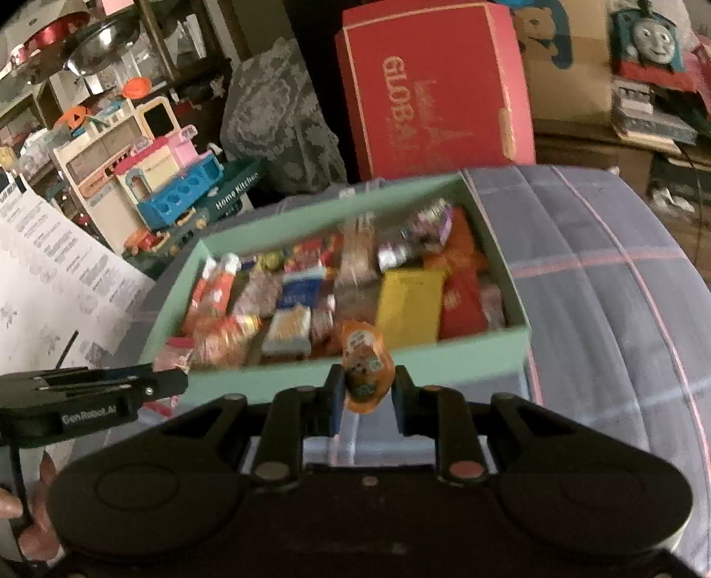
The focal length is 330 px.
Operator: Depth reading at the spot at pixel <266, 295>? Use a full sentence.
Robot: The camera is separated from the spot at pixel <266, 295> by 0.377 meters.
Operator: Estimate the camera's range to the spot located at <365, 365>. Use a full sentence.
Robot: The spot located at <365, 365> has a depth from the camera of 0.135 meters.
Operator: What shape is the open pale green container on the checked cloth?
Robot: The container is rectangular.
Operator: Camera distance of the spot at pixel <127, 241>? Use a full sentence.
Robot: The z-distance from the camera to the spot at pixel <127, 241> is 0.793 meters.
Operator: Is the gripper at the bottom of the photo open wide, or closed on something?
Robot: Closed on something
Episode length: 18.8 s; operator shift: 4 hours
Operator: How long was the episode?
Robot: 18.8 s
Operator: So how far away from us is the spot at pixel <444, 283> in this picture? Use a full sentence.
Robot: From where the picture was taken, the spot at pixel <444, 283> is about 0.304 meters away.
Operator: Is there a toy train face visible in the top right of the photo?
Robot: Yes, a blue toy train with a grey face is there.
